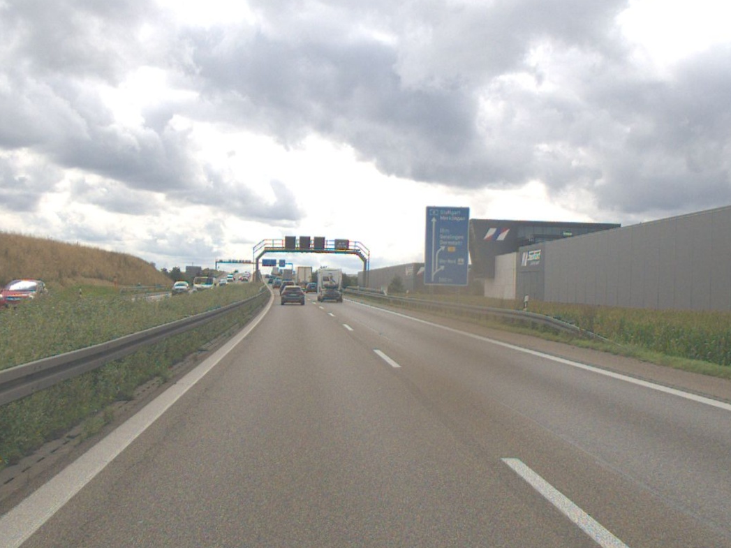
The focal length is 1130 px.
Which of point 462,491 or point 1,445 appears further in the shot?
point 1,445

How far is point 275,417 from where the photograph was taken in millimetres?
13313

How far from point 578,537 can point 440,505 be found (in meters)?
1.15

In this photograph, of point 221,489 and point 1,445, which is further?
point 1,445

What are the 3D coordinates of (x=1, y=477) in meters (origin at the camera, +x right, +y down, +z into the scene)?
(-2.53, 1.35, 7.76)

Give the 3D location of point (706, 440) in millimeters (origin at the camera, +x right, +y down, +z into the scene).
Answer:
(3523, 1637, 11735)

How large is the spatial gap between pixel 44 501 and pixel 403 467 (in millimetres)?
3209

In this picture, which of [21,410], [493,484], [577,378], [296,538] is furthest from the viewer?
[577,378]

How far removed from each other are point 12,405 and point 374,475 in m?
3.36

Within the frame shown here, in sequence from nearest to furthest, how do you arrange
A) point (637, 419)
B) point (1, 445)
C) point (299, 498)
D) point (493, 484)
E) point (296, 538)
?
point (296, 538), point (299, 498), point (493, 484), point (1, 445), point (637, 419)

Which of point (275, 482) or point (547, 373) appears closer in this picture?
point (275, 482)

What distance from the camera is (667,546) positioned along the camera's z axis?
688cm

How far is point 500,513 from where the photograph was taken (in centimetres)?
779

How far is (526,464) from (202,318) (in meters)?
21.0

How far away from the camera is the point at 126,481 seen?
8.93 m

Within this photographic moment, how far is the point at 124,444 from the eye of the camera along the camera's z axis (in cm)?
1100

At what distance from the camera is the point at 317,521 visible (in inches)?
292

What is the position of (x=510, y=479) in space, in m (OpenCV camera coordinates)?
(1.18, 1.60, 9.24)

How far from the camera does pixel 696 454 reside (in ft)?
35.0

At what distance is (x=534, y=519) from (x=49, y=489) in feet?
11.9

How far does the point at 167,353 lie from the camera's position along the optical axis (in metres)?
22.1

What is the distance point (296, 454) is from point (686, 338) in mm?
35012

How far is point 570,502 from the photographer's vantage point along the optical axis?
8.22m
